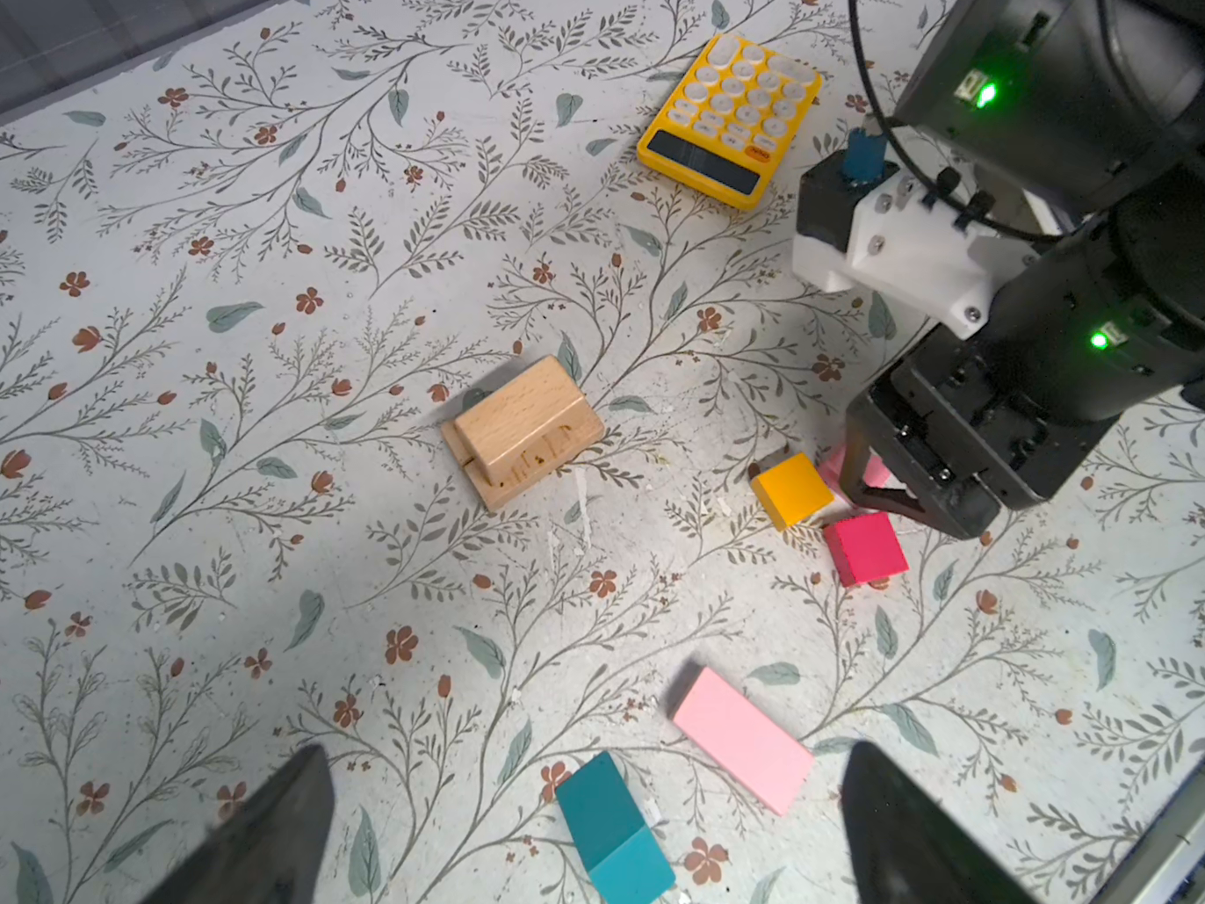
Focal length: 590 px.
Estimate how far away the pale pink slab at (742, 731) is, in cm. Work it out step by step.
Real size: about 3.0 cm
Edge pixels: (716, 762), (760, 710)
Apparent size = sqrt((760 - 716)^2 + (762 - 710)^2) = 68 px
Depth = focal length * real size / apparent size = 590 * 3.0 / 68 = 26.0 cm
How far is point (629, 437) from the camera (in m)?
0.336
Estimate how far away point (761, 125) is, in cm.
40.0
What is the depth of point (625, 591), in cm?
30.6
